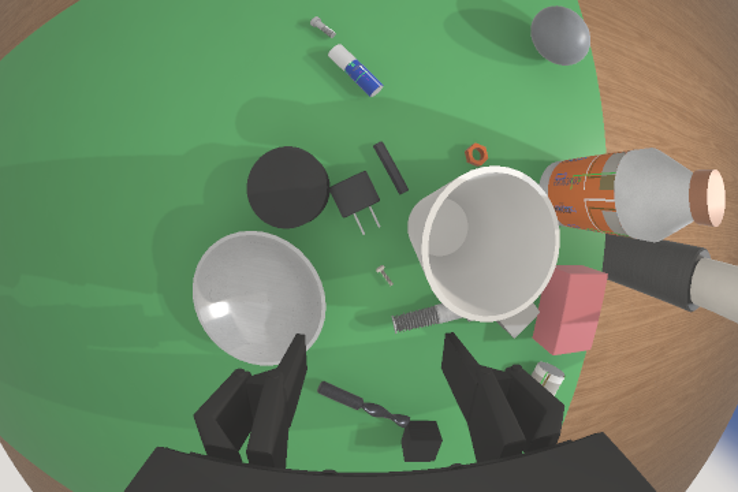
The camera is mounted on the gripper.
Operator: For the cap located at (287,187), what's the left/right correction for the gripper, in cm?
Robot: Estimate: 6 cm to the left.
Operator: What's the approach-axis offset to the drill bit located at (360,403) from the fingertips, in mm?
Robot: Looks like 77 mm.
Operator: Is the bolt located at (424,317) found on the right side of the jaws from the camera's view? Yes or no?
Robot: Yes
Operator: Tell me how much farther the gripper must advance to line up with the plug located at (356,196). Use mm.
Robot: Something like 73 mm.
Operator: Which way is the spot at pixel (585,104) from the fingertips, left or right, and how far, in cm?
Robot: Approximately 21 cm to the right.
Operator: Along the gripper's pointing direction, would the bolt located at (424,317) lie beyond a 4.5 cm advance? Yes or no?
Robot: Yes
